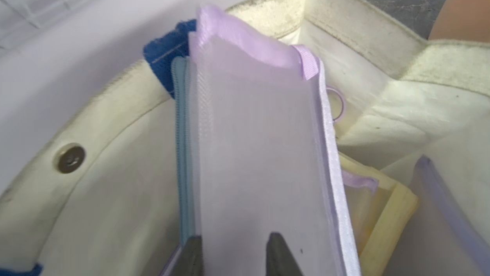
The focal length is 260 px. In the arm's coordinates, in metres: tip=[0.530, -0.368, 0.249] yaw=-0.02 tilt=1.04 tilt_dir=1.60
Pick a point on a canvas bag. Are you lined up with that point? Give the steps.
Canvas bag: at (479, 104)
Spot straight below the gripper: (229, 251)
Gap right in the picture ≈ 0.134 m
Gap up in the picture ≈ 0.065 m
Picture right, in the arm's axes = (cos(yaw), sin(yaw)) = (cos(-0.02), sin(-0.02)) = (1.000, -0.020)
Picture up, in the arm's axes = (-sin(yaw), cos(yaw)) = (0.020, 1.000)
Move = gap right * picture right + gap up * picture up = 0.134 * (1.000, -0.020) + 0.065 * (0.020, 1.000) = (0.135, 0.062) m
New position = tip + move = (0.530, -0.368) + (0.135, 0.062) = (0.665, -0.306) m
Length of the move = sqrt(0.135^2 + 0.062^2) = 0.149 m
Lined up (within 0.02 m)? 0.149 >= 0.02, so no
